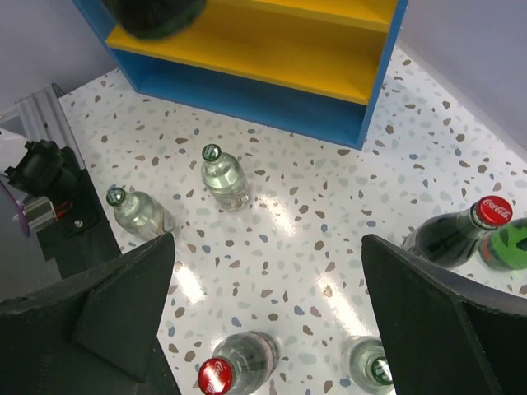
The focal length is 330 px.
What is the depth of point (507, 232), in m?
0.455
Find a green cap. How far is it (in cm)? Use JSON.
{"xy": [211, 152], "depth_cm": 44.7}
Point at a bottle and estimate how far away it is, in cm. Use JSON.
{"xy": [447, 239], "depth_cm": 33.0}
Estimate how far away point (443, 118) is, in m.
0.624
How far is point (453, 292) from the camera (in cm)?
8.0
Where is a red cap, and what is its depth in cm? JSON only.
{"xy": [216, 374], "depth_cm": 24.0}
